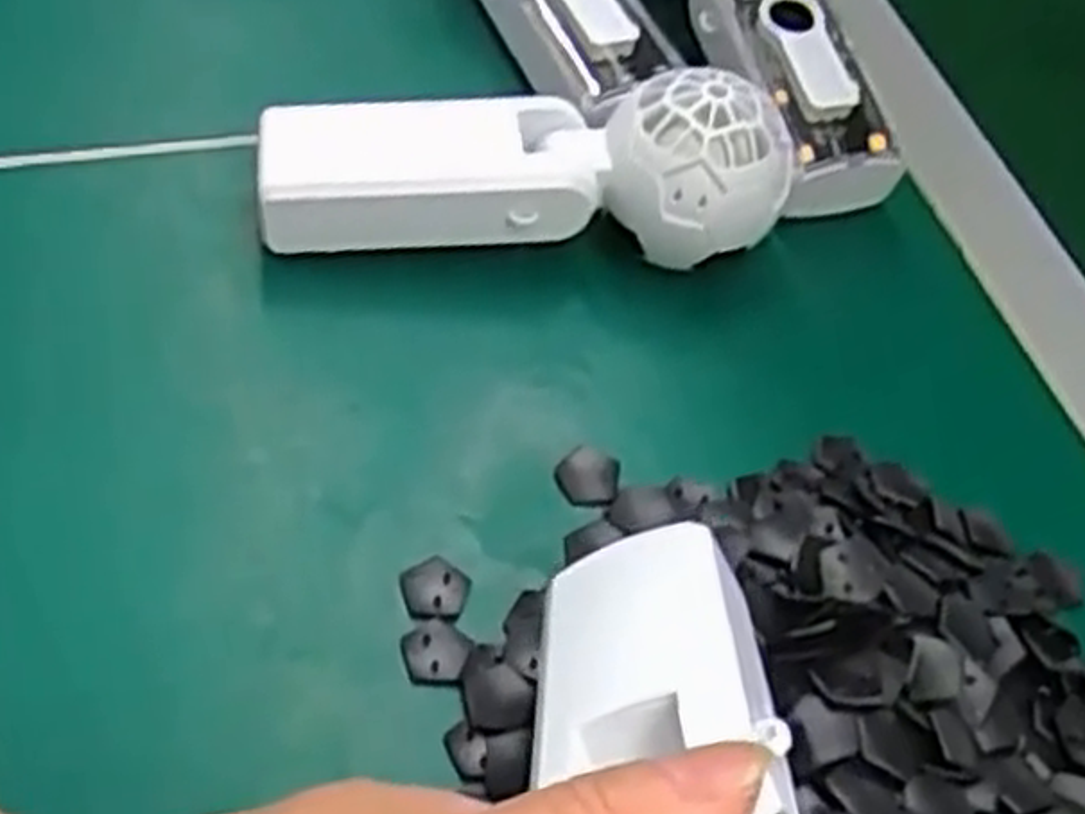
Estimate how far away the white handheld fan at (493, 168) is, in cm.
41.0
